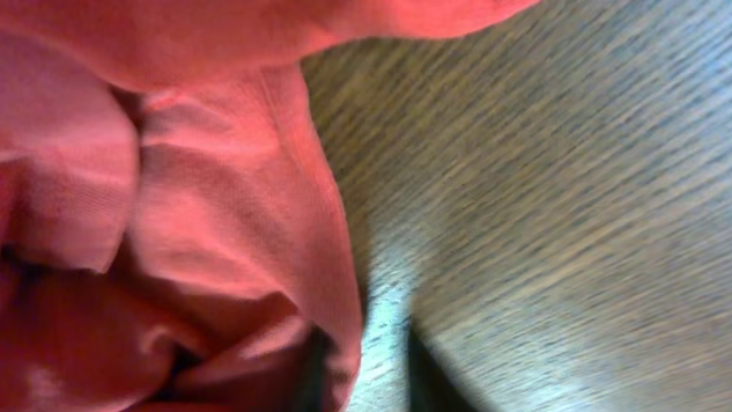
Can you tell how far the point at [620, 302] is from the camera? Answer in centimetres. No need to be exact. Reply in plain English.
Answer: Maybe 8 centimeters.
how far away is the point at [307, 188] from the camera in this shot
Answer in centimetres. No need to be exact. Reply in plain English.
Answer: Around 7 centimeters.
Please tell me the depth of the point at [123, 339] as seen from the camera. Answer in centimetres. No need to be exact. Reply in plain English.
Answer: 9 centimeters or so.
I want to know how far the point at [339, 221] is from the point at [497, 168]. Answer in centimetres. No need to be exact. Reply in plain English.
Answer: Estimated: 3 centimeters.
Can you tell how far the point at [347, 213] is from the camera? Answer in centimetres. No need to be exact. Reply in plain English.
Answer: The camera is 8 centimeters from the point at [347, 213].
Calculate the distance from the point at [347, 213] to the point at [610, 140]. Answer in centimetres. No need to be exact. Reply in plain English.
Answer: approx 5 centimeters
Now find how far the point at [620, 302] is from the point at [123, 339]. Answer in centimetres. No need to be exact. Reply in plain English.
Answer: Straight line: 11 centimeters.
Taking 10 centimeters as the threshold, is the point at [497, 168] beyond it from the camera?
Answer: no
